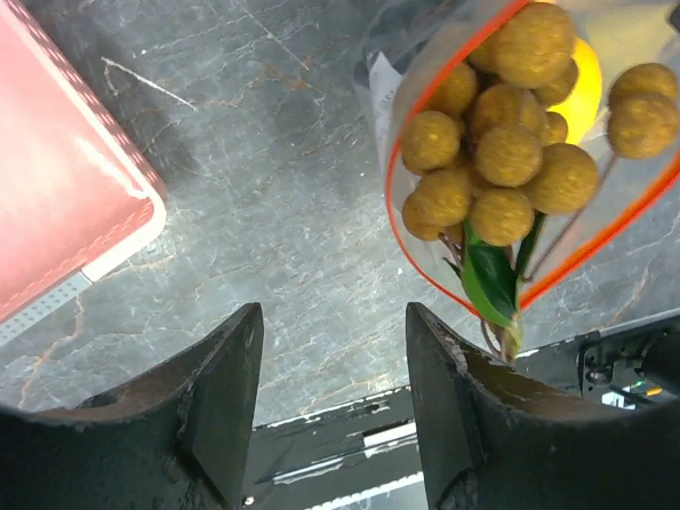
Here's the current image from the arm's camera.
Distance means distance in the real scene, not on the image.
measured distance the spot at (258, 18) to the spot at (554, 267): 262 mm
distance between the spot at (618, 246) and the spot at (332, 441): 358 mm
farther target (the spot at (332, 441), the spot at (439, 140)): The spot at (332, 441)
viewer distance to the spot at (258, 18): 318 mm
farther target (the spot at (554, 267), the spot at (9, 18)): The spot at (9, 18)
